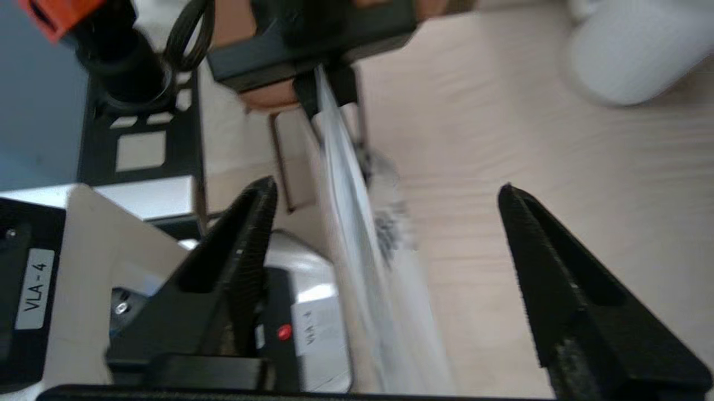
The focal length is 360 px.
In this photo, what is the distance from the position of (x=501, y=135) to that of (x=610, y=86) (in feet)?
0.35

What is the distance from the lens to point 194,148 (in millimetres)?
488

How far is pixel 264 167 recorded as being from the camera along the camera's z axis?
3.948ft

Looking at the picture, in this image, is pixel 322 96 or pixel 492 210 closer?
pixel 322 96

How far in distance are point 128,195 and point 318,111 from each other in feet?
1.23

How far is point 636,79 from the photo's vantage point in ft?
0.98

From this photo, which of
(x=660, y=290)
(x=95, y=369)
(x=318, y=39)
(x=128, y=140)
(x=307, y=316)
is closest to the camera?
(x=318, y=39)

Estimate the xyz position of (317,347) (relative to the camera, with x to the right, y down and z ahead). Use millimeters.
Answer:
(-85, 303, 728)

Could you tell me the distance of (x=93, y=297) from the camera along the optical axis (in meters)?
0.21

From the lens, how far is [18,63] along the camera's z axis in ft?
2.87

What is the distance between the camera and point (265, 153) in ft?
4.02

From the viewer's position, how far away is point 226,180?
3.900 feet

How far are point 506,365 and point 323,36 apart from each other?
23.5cm

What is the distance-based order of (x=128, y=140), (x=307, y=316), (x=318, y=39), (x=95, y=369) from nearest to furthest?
(x=318, y=39)
(x=95, y=369)
(x=128, y=140)
(x=307, y=316)

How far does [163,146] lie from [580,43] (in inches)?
19.76

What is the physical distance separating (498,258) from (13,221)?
0.30 meters

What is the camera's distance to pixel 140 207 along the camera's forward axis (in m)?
0.44

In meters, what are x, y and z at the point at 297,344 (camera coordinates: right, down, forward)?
(-0.125, 0.297, 0.730)

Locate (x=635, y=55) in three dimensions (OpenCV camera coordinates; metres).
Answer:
(0.221, -0.114, 0.284)

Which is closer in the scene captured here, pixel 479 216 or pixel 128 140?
pixel 479 216

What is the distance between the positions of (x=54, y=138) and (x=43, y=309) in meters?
1.05

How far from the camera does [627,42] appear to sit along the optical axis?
0.920 feet

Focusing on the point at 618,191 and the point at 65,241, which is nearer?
the point at 65,241
